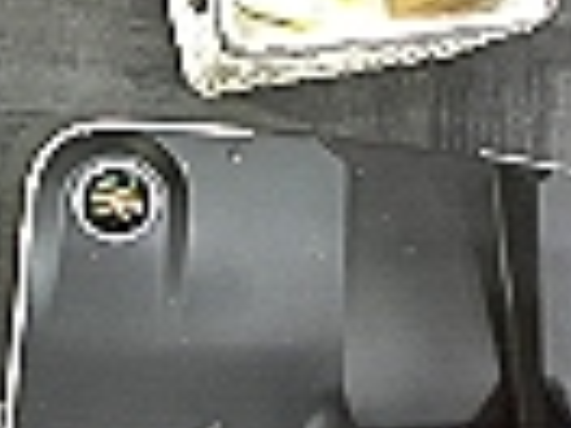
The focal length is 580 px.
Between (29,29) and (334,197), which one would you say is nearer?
(334,197)

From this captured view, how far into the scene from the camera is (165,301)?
15.75 inches

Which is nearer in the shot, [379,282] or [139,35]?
[379,282]

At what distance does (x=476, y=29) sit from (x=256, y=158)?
0.335 m

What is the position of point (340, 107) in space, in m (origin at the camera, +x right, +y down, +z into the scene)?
(0.072, -0.139, 0.755)

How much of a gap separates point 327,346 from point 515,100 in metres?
0.587

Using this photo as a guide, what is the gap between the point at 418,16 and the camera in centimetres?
74.3

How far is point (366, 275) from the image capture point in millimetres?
501

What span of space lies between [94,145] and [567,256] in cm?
43.0

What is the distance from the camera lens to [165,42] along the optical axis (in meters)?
0.666

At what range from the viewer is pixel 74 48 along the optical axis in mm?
631

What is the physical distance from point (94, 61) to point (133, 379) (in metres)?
0.390

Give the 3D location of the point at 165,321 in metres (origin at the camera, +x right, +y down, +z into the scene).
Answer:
(-0.082, 0.073, 0.399)

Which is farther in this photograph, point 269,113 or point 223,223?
point 269,113

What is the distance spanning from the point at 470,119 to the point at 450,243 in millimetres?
353

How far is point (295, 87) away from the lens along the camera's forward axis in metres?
0.732

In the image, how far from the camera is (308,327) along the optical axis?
438mm

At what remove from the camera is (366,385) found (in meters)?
0.480

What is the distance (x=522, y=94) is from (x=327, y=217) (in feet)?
1.815

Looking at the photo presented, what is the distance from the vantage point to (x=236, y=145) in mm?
432

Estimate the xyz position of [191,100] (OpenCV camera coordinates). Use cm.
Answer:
(-11.0, -13.3, 68.0)
